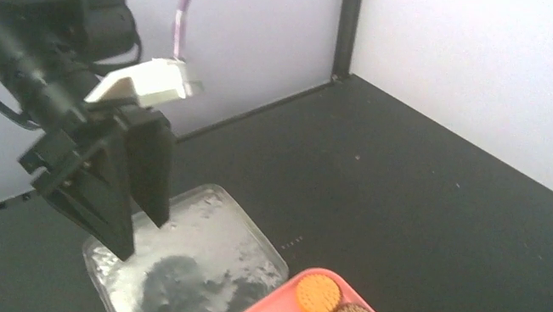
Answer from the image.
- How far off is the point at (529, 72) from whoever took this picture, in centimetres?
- Roughly 51.6cm from the viewpoint.
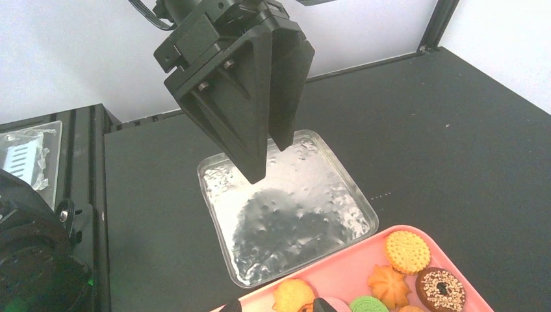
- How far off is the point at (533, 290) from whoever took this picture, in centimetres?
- Roughly 29.2cm from the viewpoint.
